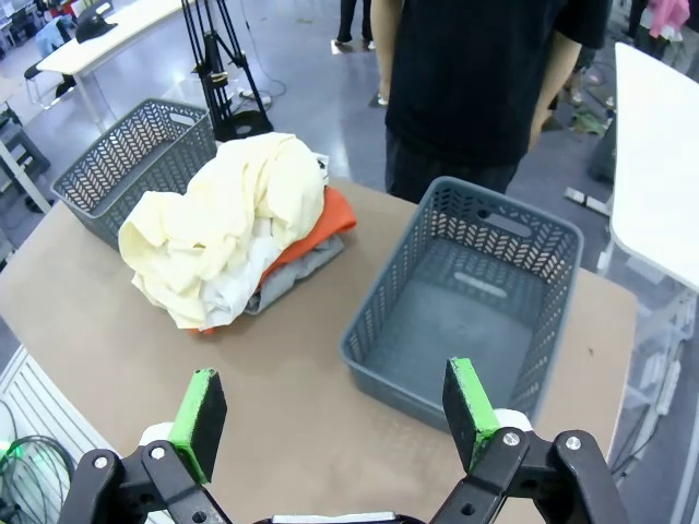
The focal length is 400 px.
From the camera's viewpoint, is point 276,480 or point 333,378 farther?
point 333,378

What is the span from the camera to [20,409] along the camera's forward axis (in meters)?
0.635

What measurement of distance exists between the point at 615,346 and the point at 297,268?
0.503m

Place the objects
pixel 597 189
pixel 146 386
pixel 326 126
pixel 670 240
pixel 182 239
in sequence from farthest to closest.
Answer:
pixel 326 126 → pixel 597 189 → pixel 670 240 → pixel 146 386 → pixel 182 239

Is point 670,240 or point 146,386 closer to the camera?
point 146,386

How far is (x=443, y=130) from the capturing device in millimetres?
789

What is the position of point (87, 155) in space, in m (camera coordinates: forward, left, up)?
(0.665, 0.532, 0.235)

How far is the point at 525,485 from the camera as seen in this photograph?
89mm

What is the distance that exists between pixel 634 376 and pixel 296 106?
2.336 meters

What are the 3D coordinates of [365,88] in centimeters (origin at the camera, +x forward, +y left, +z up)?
(241.5, -10.2, 118.7)

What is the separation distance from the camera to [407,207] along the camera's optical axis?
67.4 cm

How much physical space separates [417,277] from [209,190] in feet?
1.078

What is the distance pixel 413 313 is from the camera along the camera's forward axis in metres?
0.563

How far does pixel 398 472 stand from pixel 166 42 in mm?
4271

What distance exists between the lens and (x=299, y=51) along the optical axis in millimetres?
2784

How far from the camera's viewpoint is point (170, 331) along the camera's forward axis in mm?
572

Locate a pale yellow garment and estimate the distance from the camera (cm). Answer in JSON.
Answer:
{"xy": [224, 217], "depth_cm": 48.0}

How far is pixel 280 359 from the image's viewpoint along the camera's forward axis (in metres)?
0.540
